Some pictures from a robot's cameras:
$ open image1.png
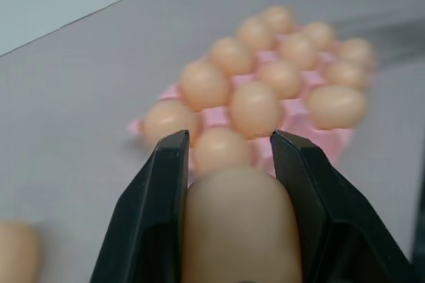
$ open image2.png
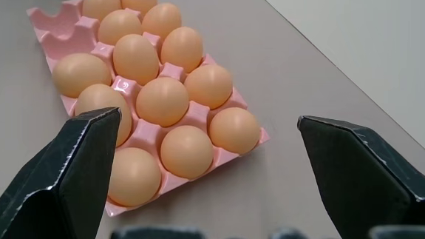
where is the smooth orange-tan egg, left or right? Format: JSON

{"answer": "left"}

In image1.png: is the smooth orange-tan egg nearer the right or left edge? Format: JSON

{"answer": "right"}

